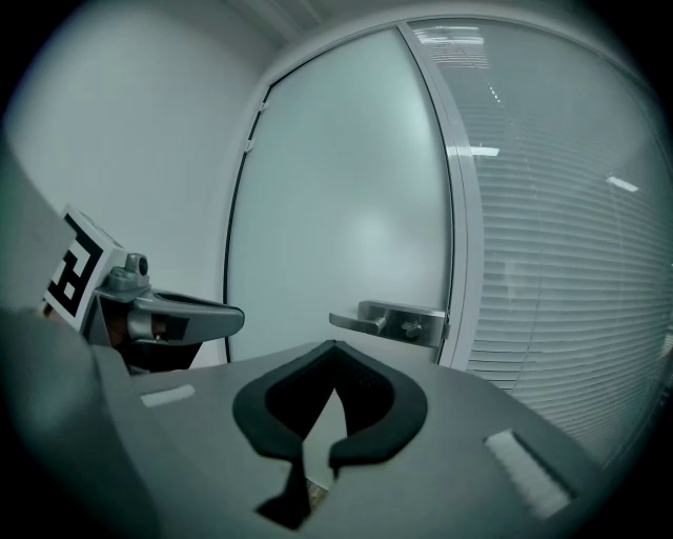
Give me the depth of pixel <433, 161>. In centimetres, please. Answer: 27.6 cm.
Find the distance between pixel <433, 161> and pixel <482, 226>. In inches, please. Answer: 6.9 in.
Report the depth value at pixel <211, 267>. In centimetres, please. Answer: 64.8 cm.
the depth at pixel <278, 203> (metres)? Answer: 0.500 m.
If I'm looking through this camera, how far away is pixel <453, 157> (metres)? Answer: 0.234 m.
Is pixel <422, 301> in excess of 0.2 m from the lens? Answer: Yes.
